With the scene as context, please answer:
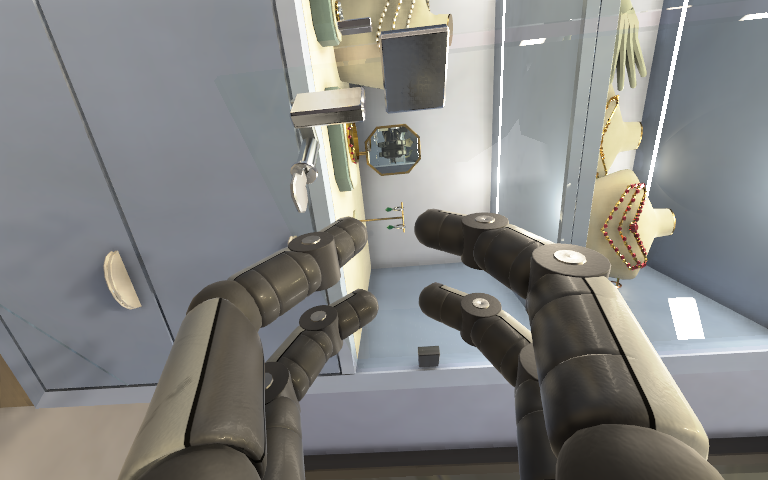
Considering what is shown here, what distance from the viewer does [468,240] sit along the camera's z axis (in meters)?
0.10

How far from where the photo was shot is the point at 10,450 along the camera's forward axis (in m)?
0.55

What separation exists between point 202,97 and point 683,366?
0.78 m

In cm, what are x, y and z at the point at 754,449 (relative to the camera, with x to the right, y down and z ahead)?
(126.7, 71.6, 102.1)

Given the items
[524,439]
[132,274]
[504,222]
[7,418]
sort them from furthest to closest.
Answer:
1. [7,418]
2. [132,274]
3. [504,222]
4. [524,439]

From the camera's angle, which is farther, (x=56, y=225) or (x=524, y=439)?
(x=56, y=225)

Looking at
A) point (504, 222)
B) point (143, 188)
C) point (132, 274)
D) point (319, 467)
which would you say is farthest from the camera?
point (319, 467)

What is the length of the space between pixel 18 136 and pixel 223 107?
0.27 m

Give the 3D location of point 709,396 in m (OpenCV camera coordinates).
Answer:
(1.098, 0.528, 1.007)

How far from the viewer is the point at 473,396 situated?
1.03 m

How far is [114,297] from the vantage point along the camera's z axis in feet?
1.38

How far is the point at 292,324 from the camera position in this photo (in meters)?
0.46

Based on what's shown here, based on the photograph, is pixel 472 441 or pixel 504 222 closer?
pixel 504 222

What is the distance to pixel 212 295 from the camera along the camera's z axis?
77 mm

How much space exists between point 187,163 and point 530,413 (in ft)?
1.44

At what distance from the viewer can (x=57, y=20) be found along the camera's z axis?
33.0cm

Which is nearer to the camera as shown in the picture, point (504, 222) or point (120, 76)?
point (504, 222)

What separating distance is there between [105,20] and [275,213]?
0.27 m

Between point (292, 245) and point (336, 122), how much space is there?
71 millimetres

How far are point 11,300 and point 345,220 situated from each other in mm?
656

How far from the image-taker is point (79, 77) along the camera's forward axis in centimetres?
34.9

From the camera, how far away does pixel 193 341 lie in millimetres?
61

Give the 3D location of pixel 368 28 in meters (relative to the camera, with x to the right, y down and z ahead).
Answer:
(-0.016, -0.224, 0.317)
